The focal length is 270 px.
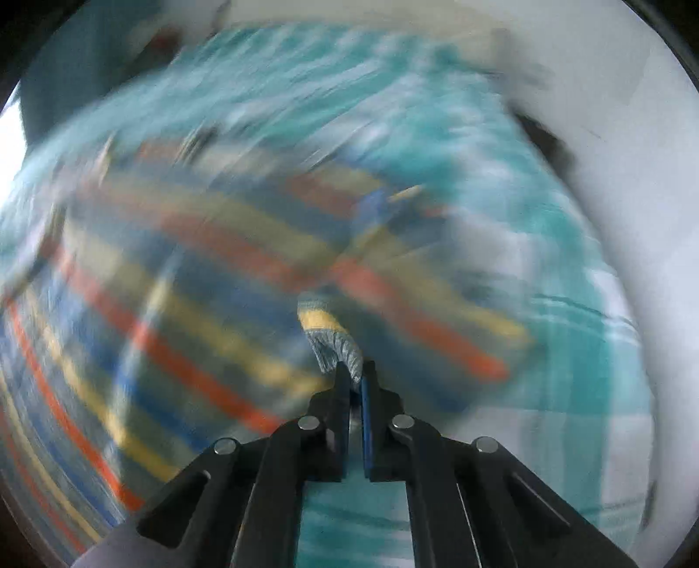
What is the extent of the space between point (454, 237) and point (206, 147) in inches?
10.81

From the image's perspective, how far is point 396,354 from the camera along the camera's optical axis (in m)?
0.137

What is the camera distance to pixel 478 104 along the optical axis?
0.611m

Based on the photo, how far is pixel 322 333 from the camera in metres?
0.128

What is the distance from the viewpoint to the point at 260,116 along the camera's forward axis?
1.013 ft

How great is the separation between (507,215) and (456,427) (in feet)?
0.654

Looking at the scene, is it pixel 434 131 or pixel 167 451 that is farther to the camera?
pixel 434 131

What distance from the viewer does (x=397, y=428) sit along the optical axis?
0.070m

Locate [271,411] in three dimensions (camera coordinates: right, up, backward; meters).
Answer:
(-0.037, -0.052, -0.113)

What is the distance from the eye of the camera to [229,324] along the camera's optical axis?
0.130 meters

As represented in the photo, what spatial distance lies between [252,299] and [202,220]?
3.11 inches

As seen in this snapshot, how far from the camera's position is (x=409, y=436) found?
6.6 cm

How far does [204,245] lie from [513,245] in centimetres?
23.4

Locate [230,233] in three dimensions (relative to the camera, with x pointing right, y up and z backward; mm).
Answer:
(-80, 43, -161)

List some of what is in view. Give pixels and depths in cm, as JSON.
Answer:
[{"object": "sweater", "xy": [184, 306], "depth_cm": 12.9}]

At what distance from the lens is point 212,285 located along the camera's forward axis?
0.140 m

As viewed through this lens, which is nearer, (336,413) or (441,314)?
(336,413)

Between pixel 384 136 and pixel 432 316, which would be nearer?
pixel 432 316
